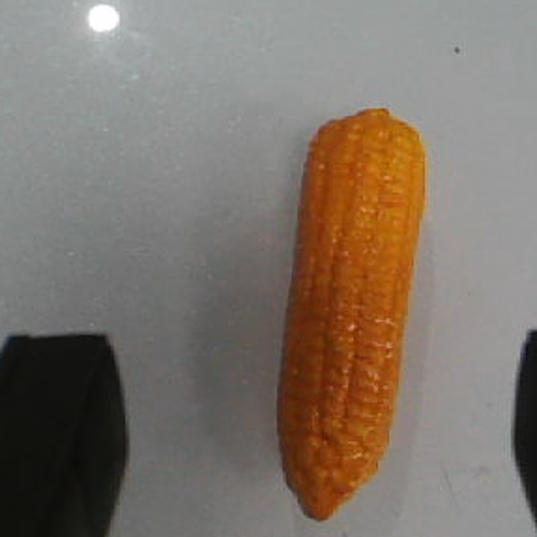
Input: I'm curious how wide the corn is. [mm]
Output: Around 39 mm.
Input: Next: overall length of the corn. [mm]
Output: Around 137 mm.
